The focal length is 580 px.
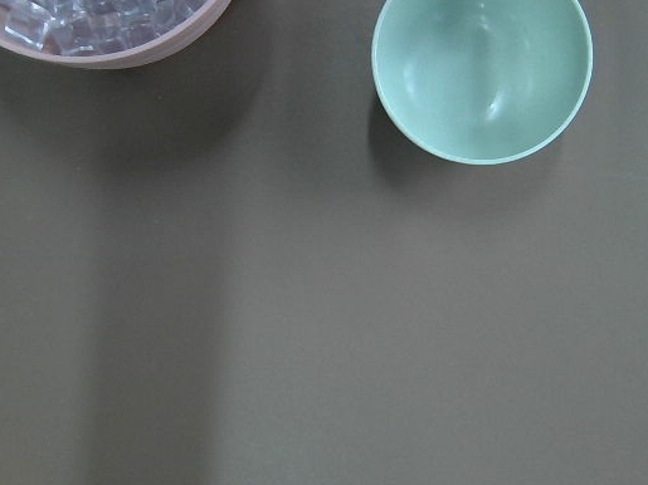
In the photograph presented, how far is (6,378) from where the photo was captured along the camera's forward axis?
40.9cm

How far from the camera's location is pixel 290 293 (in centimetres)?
41.3

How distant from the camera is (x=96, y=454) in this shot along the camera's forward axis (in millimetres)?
410

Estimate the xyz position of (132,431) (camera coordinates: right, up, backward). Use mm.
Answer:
(-135, -134, -411)

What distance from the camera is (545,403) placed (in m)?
0.416

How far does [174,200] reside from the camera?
0.412 m

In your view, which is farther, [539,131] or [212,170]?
[212,170]

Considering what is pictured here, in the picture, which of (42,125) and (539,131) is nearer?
(539,131)

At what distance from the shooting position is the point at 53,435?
16.13 inches

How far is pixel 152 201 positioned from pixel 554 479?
346 millimetres

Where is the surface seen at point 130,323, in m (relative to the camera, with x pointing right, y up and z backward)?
(-0.137, -0.057, -0.411)

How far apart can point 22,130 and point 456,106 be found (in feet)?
1.011

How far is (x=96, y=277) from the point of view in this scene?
0.411 metres

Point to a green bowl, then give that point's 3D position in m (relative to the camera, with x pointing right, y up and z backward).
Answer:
(481, 53), at (0.110, 0.133, -0.406)

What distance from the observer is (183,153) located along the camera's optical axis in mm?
412

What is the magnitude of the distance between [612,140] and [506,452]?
0.771ft

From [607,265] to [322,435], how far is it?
235 millimetres

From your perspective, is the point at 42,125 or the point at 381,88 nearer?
the point at 381,88
